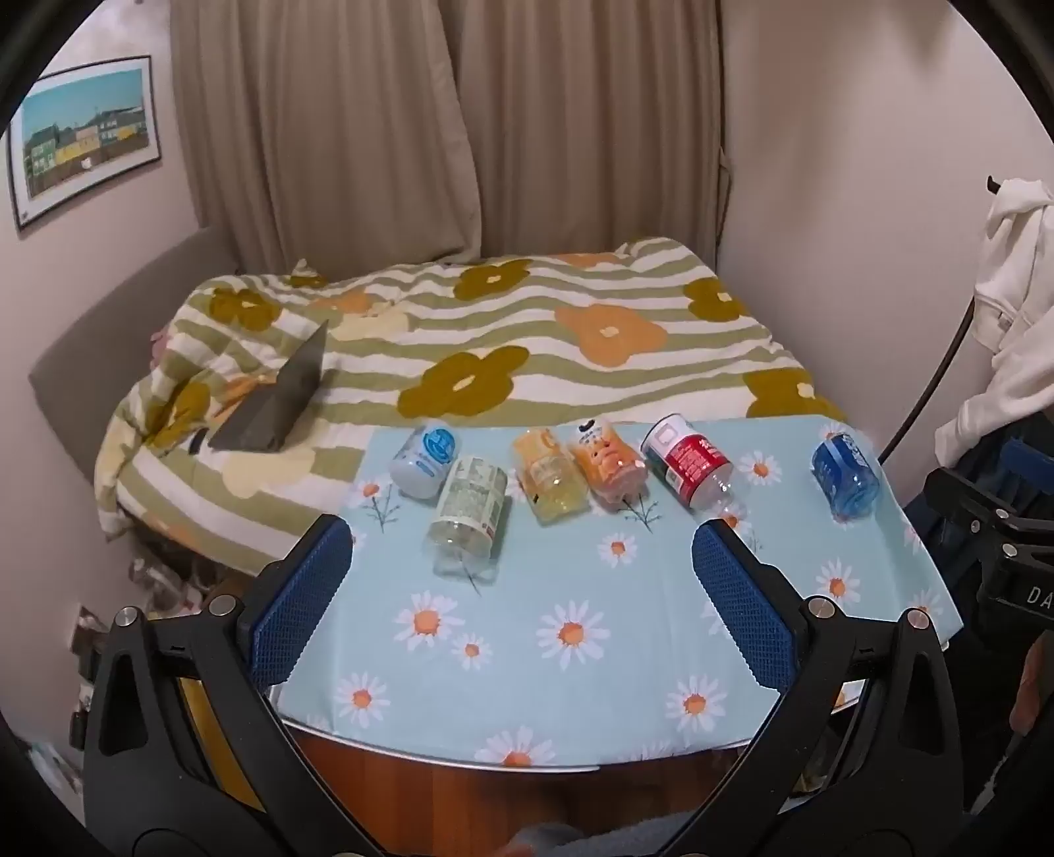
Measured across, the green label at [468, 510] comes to 6 cm.
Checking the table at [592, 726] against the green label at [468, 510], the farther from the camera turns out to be the green label.
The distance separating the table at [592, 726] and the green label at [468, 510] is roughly 22 cm.
